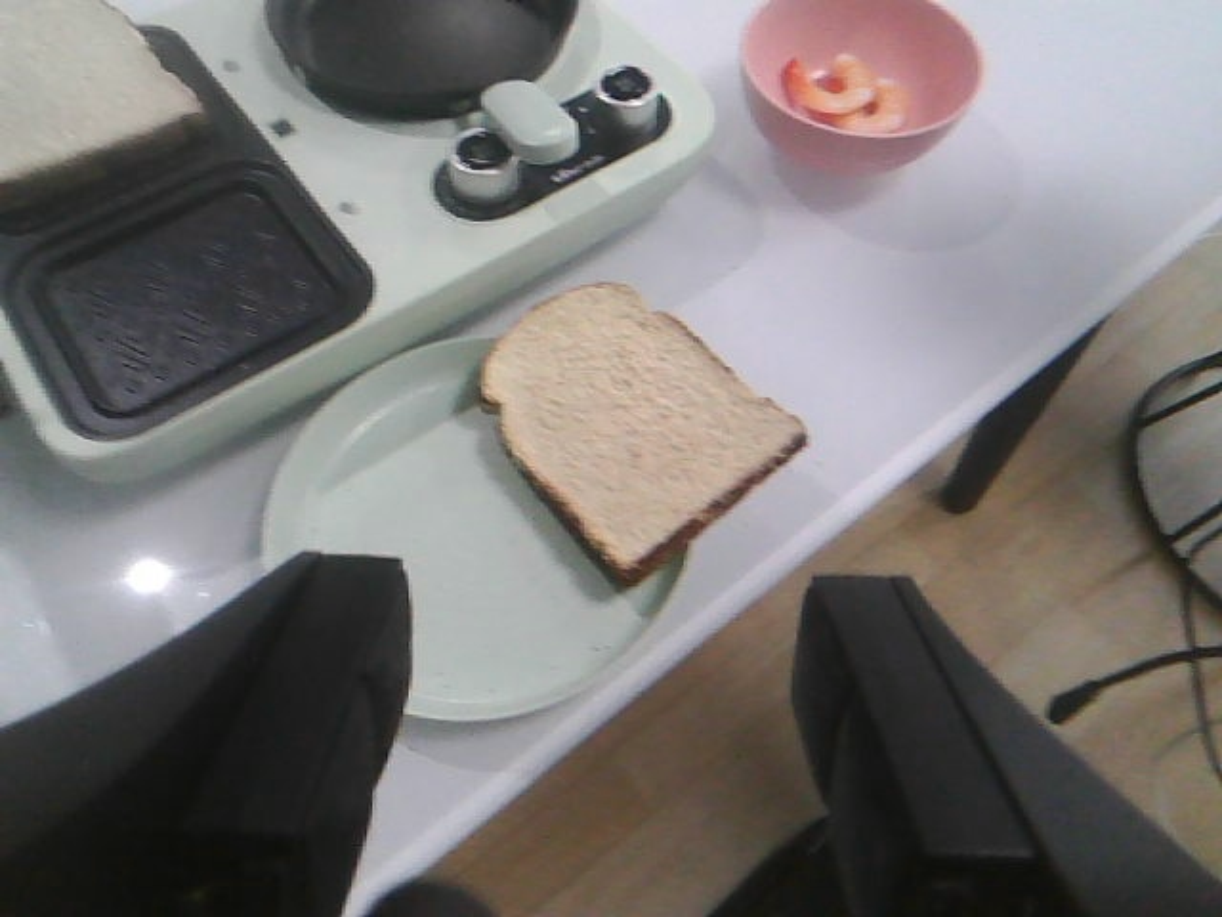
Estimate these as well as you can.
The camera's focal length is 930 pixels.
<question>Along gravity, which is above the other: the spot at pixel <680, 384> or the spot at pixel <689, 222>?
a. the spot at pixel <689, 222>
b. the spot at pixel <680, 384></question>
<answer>b. the spot at pixel <680, 384></answer>
